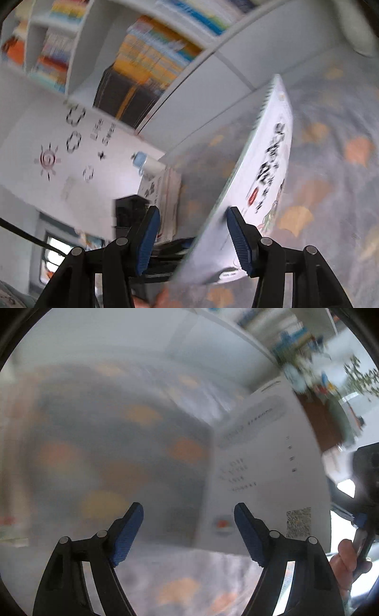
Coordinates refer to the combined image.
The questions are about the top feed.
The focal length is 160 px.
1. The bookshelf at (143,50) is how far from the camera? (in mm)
The depth is 410 millimeters.
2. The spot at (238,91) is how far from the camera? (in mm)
The depth is 441 millimeters.
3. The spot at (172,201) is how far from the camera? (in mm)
The depth is 406 millimeters.
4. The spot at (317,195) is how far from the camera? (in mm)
The depth is 166 millimeters.
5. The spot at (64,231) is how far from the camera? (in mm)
The depth is 1148 millimeters.
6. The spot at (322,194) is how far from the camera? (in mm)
The depth is 160 millimeters.
